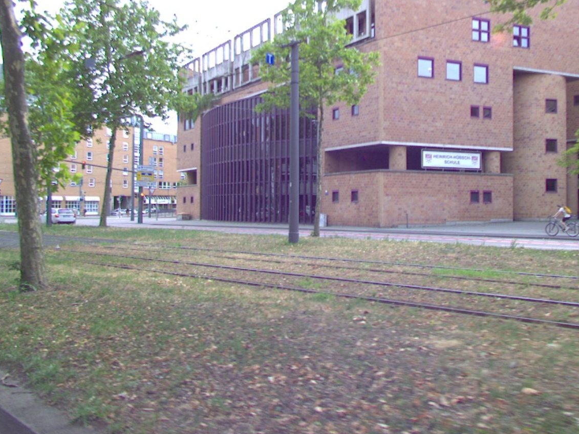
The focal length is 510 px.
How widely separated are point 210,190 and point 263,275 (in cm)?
4445

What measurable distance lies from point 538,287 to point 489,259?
13.3ft

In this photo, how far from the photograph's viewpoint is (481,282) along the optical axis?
9351mm

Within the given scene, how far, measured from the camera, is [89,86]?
100 feet

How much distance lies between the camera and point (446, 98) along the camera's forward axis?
127 ft

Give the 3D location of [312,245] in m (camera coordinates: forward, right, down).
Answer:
(17.84, 0.81, 0.96)

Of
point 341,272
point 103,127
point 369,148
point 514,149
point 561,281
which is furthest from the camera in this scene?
point 514,149

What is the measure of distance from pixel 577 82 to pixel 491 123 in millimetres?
16258

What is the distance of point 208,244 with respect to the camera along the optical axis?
19989 mm

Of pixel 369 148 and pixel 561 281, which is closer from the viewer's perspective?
pixel 561 281

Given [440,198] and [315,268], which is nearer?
[315,268]

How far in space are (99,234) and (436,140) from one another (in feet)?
81.0

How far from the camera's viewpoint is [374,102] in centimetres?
3731

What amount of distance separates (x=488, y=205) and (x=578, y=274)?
3124 centimetres

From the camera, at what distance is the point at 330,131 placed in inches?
1645

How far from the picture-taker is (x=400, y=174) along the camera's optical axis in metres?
37.5

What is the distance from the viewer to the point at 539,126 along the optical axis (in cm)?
4154

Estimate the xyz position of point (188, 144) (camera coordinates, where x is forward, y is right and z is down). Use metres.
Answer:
(66.18, -12.80, -9.12)

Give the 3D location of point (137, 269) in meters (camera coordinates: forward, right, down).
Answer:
(12.25, -3.52, 1.18)

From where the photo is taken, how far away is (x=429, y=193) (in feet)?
126

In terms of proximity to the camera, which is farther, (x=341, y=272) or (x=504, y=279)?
(x=341, y=272)

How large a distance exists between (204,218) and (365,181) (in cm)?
2380

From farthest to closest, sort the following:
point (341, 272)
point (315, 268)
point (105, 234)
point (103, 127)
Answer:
point (103, 127)
point (105, 234)
point (315, 268)
point (341, 272)
